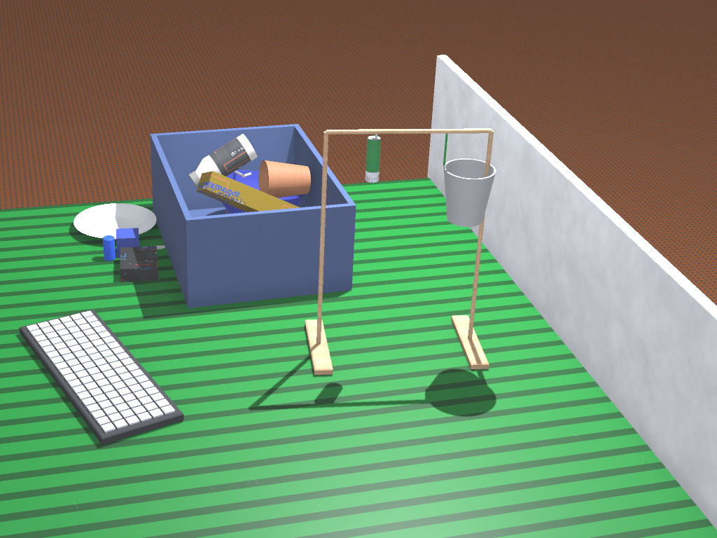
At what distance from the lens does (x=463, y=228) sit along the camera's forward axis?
2464 mm

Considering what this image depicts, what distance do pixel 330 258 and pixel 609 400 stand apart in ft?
1.826

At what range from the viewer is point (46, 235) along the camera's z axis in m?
2.350

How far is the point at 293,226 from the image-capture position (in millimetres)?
2114

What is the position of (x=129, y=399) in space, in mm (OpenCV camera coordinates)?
(-347, 198, 1839)

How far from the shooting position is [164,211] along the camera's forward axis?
2.289 m

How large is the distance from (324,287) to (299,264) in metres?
0.071

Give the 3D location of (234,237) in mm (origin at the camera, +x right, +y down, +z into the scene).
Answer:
(-214, -54, 2089)

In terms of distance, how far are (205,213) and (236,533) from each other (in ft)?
3.229

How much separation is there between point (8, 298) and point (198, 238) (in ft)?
1.180

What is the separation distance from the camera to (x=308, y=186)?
233.3cm

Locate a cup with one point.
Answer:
(283, 178)

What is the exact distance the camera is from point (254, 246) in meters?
2.109

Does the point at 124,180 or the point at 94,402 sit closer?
the point at 94,402

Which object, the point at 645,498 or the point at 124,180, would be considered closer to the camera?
the point at 645,498

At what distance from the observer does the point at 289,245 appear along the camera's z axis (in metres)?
2.129

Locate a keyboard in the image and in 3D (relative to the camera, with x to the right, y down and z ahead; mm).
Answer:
(100,376), at (-402, 167, 1891)

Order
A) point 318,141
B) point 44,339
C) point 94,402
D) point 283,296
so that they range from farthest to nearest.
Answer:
point 318,141, point 283,296, point 44,339, point 94,402

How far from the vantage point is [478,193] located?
73.59 inches
